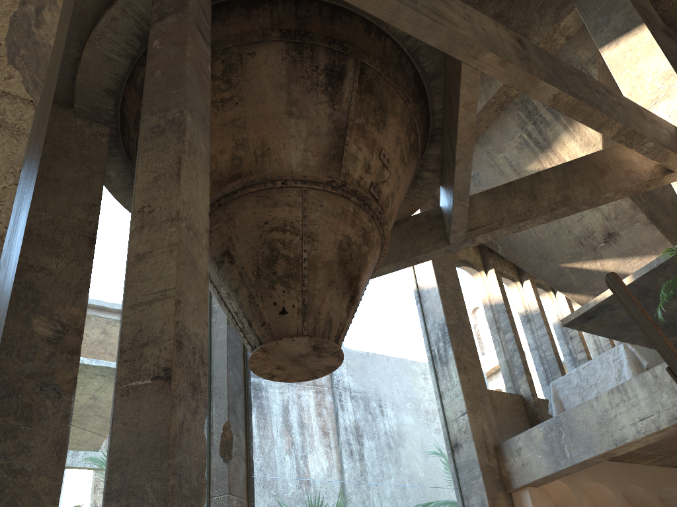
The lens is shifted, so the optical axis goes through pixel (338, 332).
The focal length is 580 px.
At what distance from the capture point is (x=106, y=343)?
140 ft

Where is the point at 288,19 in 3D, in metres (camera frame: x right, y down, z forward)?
(-0.43, -2.67, 4.95)

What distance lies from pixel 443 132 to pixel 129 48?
10.7ft

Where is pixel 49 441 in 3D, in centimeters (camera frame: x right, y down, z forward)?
(-207, 79, 416)

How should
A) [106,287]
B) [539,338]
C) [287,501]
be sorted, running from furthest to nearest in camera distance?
[287,501]
[106,287]
[539,338]

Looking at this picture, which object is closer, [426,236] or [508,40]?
[508,40]

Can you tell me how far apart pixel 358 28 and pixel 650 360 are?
19.6ft

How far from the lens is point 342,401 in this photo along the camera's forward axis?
51199 mm

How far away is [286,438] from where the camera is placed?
4829 centimetres

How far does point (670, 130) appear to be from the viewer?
653 cm

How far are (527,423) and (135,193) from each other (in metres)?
8.08

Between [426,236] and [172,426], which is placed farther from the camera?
[426,236]

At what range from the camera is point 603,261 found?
9937mm

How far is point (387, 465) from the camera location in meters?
51.2

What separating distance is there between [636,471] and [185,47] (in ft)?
31.4

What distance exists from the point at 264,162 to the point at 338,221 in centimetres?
79

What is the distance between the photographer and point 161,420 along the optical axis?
2.48 meters

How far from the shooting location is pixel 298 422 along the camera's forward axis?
5027cm

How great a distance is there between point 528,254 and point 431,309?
2.22 meters

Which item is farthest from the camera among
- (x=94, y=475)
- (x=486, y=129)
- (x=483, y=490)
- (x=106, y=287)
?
(x=94, y=475)

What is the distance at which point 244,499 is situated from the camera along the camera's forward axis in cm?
694

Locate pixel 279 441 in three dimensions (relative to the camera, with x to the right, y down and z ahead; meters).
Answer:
(-4.84, 8.95, 47.48)

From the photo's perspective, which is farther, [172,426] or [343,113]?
[343,113]
